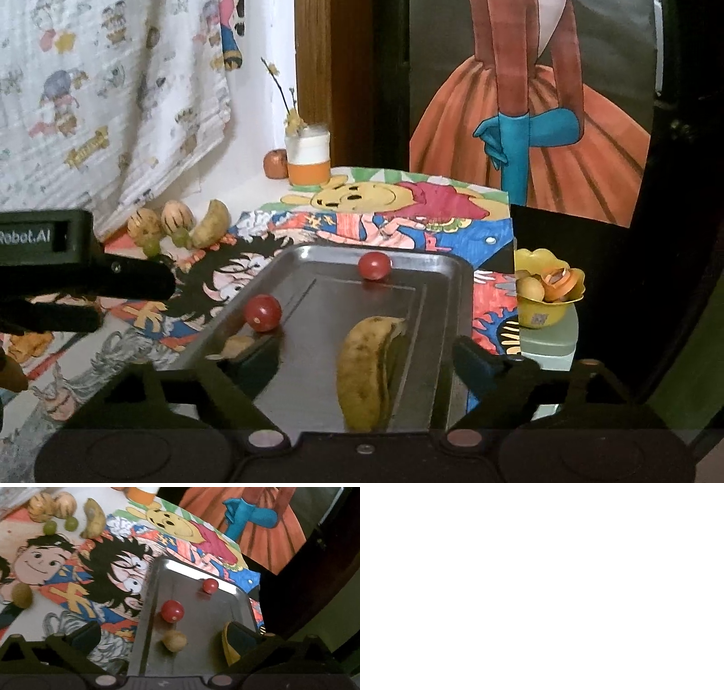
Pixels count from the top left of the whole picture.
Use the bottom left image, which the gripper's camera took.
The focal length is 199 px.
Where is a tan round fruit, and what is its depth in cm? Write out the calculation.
Pixel: (174, 640)
Endpoints: (167, 649), (181, 632)
Size in the image = √((181 − 167)² + (649 − 632)²) = 22 px
Physical size ≈ 2.5 cm
Depth = focal length × physical size / size in the image = 199 × 2.5 / 22 = 22.6 cm
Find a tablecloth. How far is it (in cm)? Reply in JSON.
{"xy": [42, 563], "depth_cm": 23.2}
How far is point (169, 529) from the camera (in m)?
0.470
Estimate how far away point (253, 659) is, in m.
0.070
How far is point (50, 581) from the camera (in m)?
0.215
